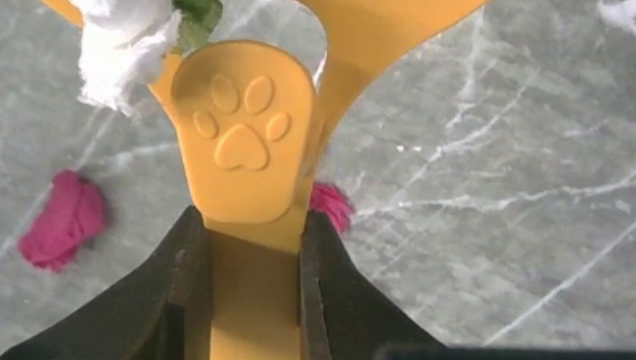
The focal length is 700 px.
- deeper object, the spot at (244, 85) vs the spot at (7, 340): spot at (7, 340)
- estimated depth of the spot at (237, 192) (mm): 118
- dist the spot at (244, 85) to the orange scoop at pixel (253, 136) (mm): 8
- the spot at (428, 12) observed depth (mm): 107
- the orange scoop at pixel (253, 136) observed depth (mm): 109
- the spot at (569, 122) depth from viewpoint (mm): 409
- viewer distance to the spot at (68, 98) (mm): 515
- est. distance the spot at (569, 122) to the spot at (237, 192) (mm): 334
